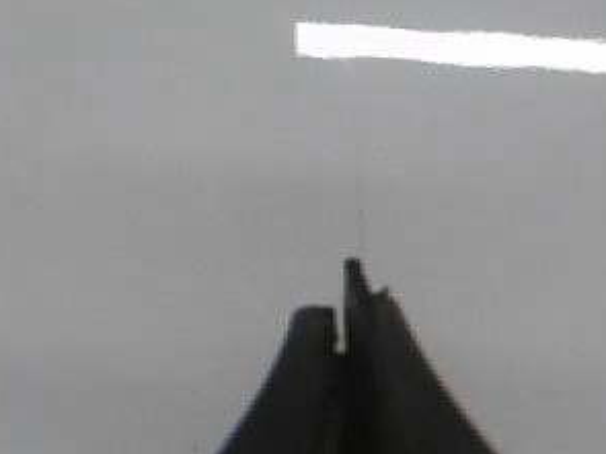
1. From where this photo was taken, how far away is the spot at pixel (516, 11)? Round it. Tell me briefly.
About 12 inches from the camera.
2. How far is the spot at pixel (313, 1) away from the spot at pixel (83, 70)? Round it. Tell me briefly.
It comes to 3 inches.
3. distance the spot at pixel (144, 327) and the spot at pixel (516, 11)
Round it. Tell me briefly.
Looks like 6 inches.
4. Estimate how far the spot at pixel (604, 101) lies from the spot at pixel (233, 62) in the physical scene. Round it. Tell me briefly.
Just about 5 inches.
5. The spot at pixel (233, 62) is how far from the camera? Round it. Tell me briefly.
It's roughly 12 inches from the lens.
